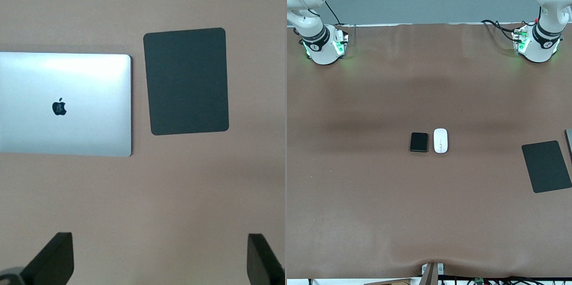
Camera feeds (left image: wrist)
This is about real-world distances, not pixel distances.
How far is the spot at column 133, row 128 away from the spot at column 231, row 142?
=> ~21.2 cm.
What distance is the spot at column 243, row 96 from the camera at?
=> ~58.9 cm.
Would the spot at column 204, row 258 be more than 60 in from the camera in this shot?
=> Nope.
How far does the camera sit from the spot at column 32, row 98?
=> ~64.9 cm.
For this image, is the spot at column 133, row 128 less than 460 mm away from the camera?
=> Nope.
